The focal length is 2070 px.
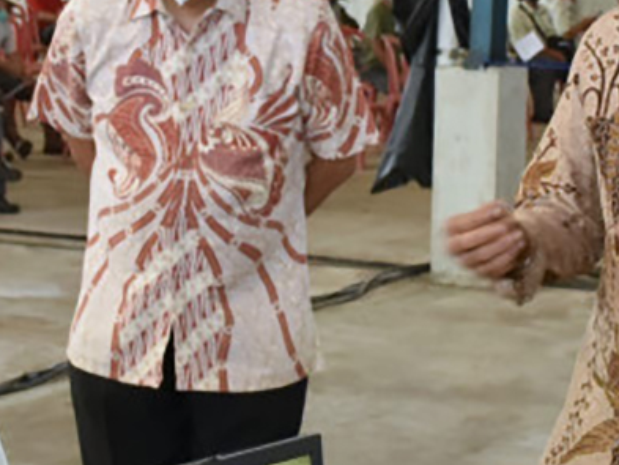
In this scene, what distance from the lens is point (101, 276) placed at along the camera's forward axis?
10.7ft

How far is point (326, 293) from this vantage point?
872 cm

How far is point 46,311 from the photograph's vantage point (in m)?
8.26

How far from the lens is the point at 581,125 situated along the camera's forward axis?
2517 millimetres

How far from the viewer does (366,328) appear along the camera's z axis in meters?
8.02

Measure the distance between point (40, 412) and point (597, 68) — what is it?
4.29 meters

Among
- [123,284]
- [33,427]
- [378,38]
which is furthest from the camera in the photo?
[378,38]

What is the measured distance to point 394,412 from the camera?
6.64 m

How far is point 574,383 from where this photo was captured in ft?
8.44

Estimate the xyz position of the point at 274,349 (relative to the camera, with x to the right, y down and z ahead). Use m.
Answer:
(-0.05, 0.18, 3.23)

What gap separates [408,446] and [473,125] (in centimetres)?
282

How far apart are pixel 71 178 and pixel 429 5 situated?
13.6ft

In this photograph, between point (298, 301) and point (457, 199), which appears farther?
point (457, 199)

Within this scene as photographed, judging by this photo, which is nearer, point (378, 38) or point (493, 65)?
point (493, 65)

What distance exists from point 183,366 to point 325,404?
358cm

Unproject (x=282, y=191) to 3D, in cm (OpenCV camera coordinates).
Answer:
(-4, -7, 330)

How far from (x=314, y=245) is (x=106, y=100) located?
22.8 feet

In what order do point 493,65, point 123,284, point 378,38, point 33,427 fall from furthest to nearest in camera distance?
point 378,38, point 493,65, point 33,427, point 123,284

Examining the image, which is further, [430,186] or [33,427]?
[430,186]

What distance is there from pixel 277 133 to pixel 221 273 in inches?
9.6

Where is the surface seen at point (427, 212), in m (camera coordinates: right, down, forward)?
(0.66, -0.11, 11.54)

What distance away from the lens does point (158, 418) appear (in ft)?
10.7

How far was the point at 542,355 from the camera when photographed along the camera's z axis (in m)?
7.64
